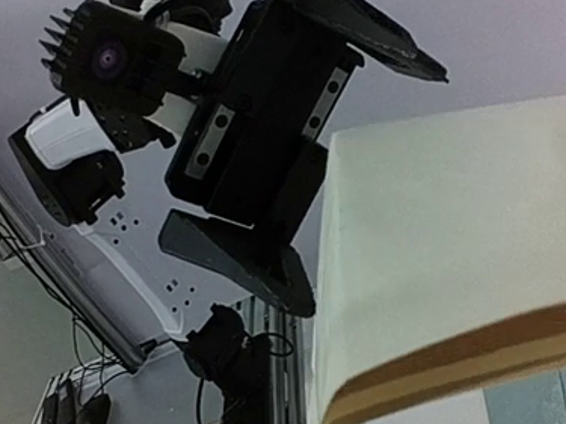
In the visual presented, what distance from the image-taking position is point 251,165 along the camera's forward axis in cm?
24.4

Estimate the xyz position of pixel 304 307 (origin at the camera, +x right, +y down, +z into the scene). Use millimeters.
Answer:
(8, 35, 191)

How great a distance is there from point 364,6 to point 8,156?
0.74m

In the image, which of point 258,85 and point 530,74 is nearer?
point 258,85

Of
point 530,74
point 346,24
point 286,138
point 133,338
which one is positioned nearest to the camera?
point 346,24

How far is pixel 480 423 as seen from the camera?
0.50 meters

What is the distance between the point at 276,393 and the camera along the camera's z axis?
0.69 m

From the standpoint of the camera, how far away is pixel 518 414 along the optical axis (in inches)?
18.86

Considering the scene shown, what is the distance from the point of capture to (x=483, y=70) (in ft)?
2.28

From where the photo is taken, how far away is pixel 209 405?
0.74 metres

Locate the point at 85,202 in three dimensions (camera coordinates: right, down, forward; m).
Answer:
(-0.218, -0.009, 0.546)

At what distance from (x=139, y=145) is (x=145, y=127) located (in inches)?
1.38

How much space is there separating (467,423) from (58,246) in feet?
2.29

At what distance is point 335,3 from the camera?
0.601 feet

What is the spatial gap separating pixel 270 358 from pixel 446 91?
18.53 inches

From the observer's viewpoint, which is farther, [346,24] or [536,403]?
[536,403]

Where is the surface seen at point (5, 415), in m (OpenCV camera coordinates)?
(-1.002, 0.723, 1.586)

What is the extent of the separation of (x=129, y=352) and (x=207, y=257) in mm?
793

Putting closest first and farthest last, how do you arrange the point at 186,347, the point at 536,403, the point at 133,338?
1. the point at 536,403
2. the point at 186,347
3. the point at 133,338

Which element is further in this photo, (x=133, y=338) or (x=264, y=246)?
(x=133, y=338)

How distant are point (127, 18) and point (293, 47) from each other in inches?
2.96

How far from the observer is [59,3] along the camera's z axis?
65.7 centimetres

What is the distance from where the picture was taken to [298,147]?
0.24 metres
